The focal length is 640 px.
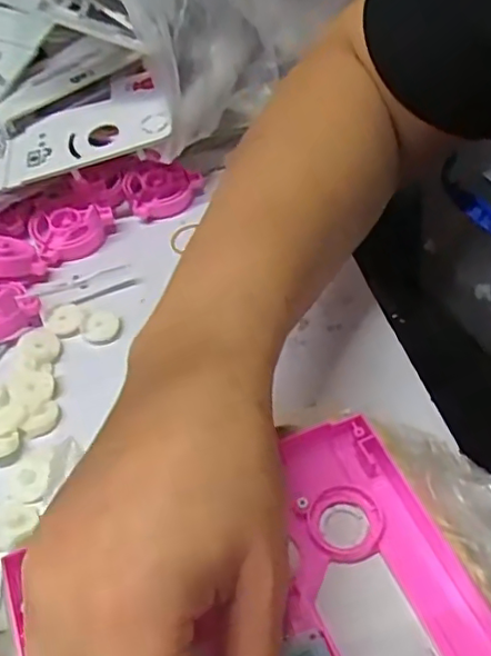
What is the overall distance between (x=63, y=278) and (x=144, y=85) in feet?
0.471

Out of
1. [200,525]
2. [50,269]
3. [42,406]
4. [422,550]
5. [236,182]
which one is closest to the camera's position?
[200,525]

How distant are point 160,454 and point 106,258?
0.276 meters

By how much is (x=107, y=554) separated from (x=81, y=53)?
399mm

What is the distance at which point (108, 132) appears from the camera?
0.431 m

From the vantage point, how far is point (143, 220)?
45.3 cm

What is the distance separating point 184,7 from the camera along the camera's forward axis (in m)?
0.403

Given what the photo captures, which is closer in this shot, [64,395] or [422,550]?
[422,550]

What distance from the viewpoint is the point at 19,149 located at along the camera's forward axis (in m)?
0.431

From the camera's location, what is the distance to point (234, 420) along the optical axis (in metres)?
0.189

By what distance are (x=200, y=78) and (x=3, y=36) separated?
0.142 meters

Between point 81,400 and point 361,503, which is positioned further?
point 81,400

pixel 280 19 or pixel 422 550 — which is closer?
pixel 422 550

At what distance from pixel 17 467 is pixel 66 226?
0.176 metres

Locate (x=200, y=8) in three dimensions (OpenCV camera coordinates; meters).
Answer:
(-0.028, -0.204, 0.418)

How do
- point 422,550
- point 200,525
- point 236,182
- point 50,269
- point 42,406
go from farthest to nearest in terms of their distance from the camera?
point 50,269 → point 42,406 → point 236,182 → point 422,550 → point 200,525

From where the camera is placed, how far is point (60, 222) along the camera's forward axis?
1.428 feet

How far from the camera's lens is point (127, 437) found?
19.5cm

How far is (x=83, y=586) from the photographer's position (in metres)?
0.158

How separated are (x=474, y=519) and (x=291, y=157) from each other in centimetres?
17.7

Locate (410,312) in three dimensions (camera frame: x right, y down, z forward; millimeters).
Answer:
(218, -19, 838)

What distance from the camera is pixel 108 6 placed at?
42.1 cm

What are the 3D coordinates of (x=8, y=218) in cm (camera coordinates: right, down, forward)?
(-15.9, -7.3, 43.7)
